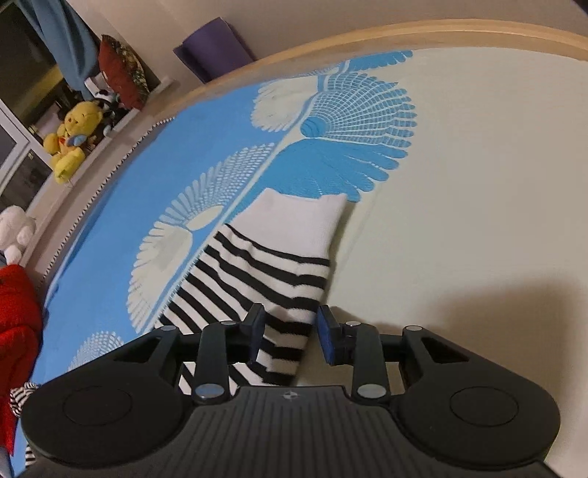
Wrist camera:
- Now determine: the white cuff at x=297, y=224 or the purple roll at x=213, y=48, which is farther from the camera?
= purple roll
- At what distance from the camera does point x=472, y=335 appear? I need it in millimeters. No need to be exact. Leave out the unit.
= 97
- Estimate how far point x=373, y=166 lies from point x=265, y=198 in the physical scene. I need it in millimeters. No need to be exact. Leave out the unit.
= 90
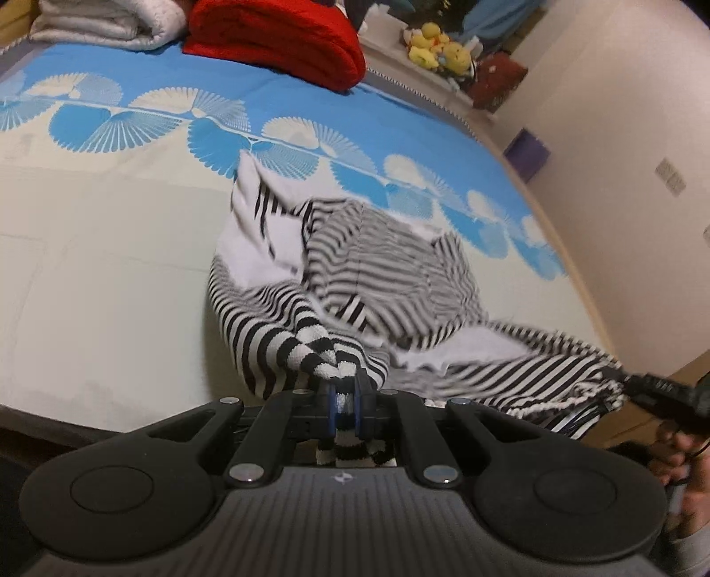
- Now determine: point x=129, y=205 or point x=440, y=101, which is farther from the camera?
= point x=440, y=101
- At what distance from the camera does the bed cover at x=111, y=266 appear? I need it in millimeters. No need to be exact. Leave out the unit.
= 307
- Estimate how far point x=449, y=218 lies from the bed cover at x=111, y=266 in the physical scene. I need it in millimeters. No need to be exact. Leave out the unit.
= 712
